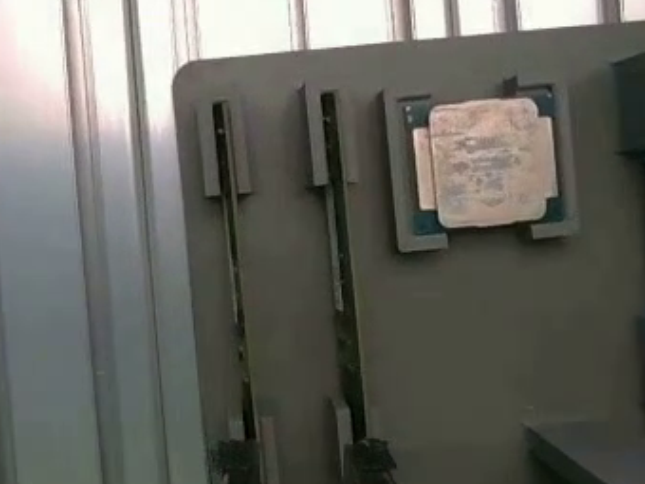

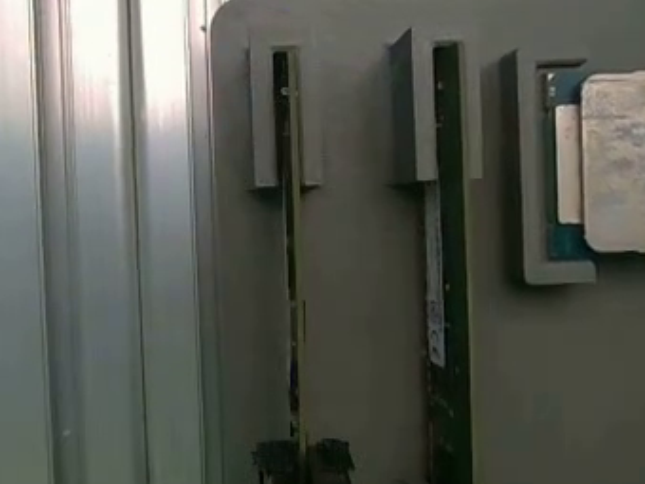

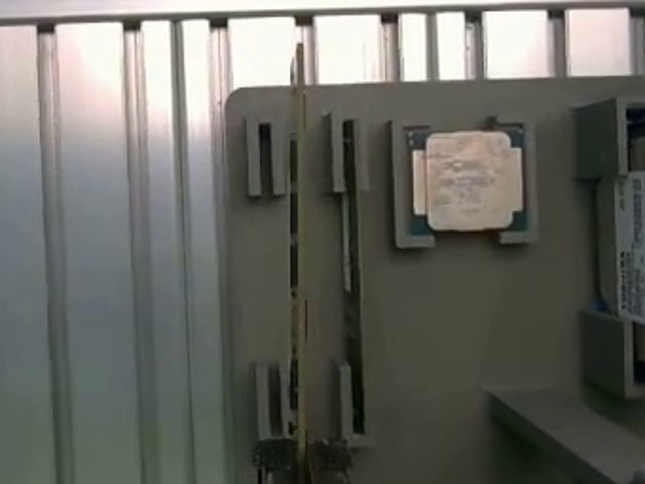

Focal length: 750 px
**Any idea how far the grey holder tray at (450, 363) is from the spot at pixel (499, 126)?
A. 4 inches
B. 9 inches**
A

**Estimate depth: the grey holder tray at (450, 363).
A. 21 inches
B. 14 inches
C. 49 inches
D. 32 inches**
B

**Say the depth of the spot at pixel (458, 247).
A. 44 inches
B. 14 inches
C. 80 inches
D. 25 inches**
B

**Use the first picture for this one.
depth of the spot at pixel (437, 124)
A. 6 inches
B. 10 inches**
B

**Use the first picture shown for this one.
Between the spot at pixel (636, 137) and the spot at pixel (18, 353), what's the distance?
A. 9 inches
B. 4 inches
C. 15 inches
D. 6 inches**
A

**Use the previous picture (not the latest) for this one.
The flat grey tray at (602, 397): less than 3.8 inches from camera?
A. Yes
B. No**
B

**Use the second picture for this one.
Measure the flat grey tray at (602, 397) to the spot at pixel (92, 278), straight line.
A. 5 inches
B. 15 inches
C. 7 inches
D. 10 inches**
A

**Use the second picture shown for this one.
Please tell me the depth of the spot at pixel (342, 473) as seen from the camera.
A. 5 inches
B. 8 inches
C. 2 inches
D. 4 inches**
A

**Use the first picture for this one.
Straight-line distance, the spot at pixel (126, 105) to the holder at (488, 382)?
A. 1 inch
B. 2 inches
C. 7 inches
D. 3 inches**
C

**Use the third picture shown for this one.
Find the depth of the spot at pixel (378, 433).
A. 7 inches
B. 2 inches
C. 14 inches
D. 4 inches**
C

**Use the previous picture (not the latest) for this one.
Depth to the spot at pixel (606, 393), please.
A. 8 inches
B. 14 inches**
A

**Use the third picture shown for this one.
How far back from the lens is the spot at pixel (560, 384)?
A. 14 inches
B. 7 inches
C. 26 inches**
A

